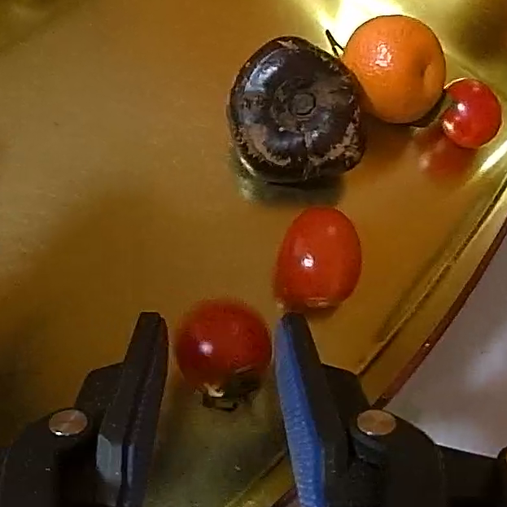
**distance camera the red tomato @ <319, 259>**
146 mm

**Is the red tomato @ <319, 259>'s width under 14 mm? (Y/N)**
N

**Estimate the dark wrinkled fruit @ <292, 105>'s real width, not how big it looks in the image.**
44 mm

**Along the viewing direction, how far away is the dark wrinkled fruit @ <292, 105>?**
165 mm

